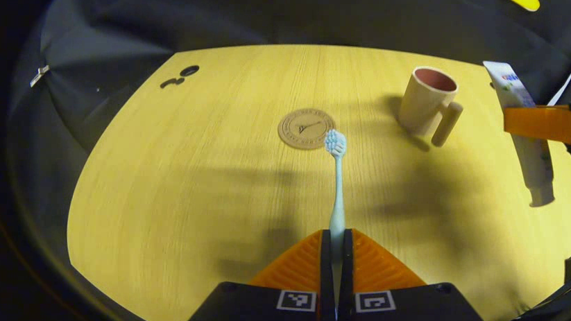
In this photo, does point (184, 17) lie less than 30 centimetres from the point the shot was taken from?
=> no
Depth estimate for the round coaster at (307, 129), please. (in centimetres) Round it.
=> 34 centimetres
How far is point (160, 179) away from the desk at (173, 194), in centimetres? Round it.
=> 4 centimetres
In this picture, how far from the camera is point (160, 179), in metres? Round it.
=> 0.30 metres
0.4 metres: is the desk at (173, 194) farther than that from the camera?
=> no
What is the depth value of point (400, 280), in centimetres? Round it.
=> 7 centimetres
